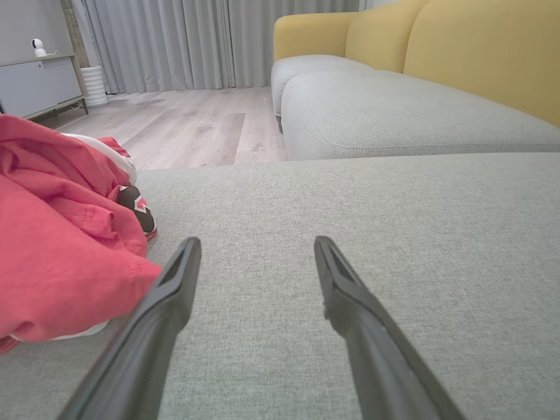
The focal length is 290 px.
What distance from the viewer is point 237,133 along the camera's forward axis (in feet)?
5.88

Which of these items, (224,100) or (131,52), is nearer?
(224,100)

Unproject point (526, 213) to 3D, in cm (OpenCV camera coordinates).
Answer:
(21.6, 0.3, 26.1)

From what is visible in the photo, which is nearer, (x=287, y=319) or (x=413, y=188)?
(x=287, y=319)

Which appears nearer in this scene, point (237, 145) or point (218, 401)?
point (218, 401)

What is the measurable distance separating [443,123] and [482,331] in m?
0.57

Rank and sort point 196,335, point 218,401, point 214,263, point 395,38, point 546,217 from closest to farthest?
point 218,401 → point 196,335 → point 214,263 → point 546,217 → point 395,38

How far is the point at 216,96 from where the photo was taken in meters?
3.00

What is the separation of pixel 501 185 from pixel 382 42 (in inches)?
68.95

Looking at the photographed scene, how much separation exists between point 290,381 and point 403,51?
175.7 cm

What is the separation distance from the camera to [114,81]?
3.36 m

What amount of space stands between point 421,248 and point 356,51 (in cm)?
240.9

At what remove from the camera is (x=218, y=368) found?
0.15 meters

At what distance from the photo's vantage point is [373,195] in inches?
11.71

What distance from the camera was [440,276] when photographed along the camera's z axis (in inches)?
7.83

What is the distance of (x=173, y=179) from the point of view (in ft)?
1.20

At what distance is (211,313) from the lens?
177 millimetres

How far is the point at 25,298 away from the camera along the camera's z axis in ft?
0.38

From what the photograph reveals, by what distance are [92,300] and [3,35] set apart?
2952 millimetres

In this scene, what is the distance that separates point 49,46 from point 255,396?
3.38 meters

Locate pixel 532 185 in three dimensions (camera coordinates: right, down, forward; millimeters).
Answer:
(262, -26, 309)

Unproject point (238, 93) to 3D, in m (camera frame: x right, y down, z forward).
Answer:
(-0.449, -1.276, 3.139)

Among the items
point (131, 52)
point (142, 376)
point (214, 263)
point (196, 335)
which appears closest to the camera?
point (142, 376)
